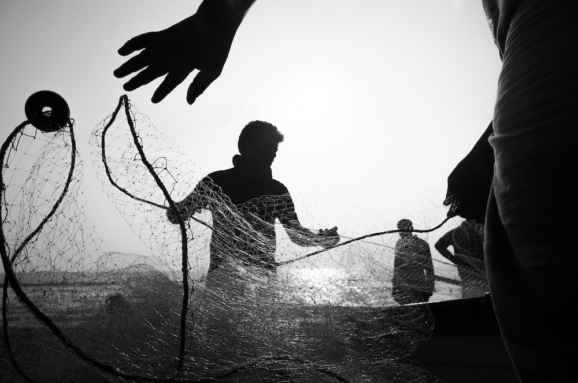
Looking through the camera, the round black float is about 45 in away.
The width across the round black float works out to 5 in.
